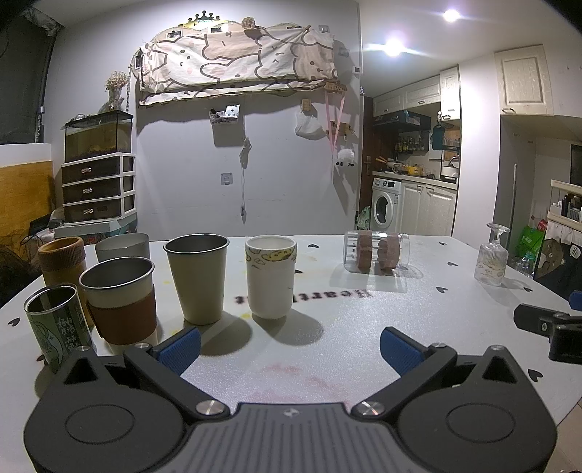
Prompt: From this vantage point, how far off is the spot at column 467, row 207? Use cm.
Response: About 168.0 cm from the camera.

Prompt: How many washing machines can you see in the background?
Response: There is one washing machine.

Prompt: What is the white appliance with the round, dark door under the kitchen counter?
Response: A washing machine

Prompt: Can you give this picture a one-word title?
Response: Cups

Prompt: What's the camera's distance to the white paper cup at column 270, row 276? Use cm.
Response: Approximately 31.3 cm.

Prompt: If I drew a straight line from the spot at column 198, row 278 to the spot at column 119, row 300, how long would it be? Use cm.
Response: That's roughly 10.5 cm.

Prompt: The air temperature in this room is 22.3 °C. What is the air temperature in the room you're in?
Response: The air temperature in the room is 22.3 °C.

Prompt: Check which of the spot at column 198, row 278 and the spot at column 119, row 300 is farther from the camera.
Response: The spot at column 198, row 278 is further.

